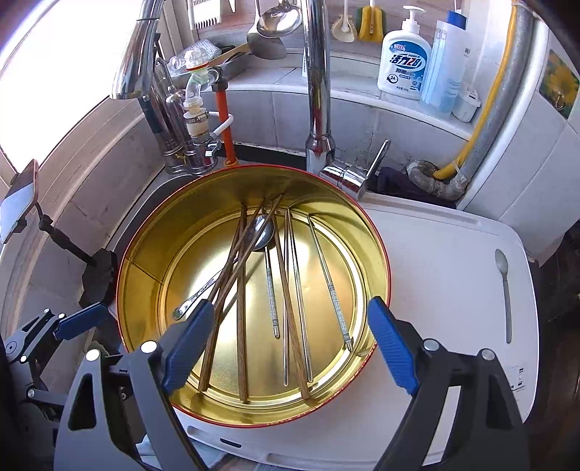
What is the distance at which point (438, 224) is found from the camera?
0.967 ft

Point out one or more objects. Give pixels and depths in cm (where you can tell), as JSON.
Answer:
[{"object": "board", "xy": [453, 290], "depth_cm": 23.8}, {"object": "tall faucet", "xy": [319, 91], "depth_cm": 22.2}, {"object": "stand", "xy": [65, 241]}]

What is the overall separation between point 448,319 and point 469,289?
62 mm

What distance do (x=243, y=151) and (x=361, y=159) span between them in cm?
26.8

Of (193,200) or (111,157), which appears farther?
(111,157)

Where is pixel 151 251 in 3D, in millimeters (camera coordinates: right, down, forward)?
(-178, 14, 240)

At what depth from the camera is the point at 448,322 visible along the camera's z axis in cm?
21.7

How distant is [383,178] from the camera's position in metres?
0.382

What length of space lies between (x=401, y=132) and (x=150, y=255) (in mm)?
440

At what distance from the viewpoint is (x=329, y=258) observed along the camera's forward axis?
10.74 inches

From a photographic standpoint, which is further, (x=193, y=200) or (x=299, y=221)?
(x=299, y=221)

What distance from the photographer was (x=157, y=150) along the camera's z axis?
1.487 ft

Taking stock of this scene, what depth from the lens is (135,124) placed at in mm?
363

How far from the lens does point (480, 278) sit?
0.790 ft

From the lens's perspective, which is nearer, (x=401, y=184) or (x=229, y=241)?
(x=229, y=241)

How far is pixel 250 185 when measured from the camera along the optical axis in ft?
0.920

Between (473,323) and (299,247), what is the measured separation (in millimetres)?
268

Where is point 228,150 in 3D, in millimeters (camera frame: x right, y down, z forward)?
(-122, -173, 388)
